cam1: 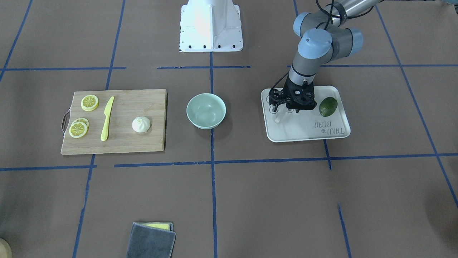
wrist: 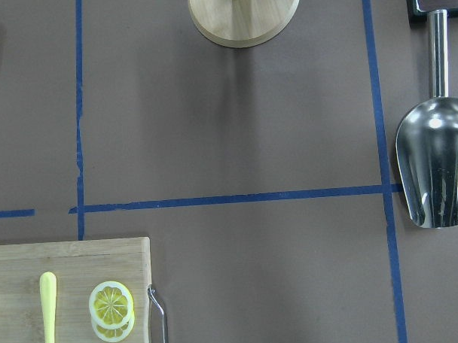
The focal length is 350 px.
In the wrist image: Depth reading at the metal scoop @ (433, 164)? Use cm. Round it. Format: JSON {"answer_cm": 39}
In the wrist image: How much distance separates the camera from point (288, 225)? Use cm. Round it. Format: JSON {"answer_cm": 44}
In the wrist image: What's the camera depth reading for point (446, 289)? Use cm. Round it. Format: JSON {"answer_cm": 40}
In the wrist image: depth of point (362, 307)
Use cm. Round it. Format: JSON {"answer_cm": 42}
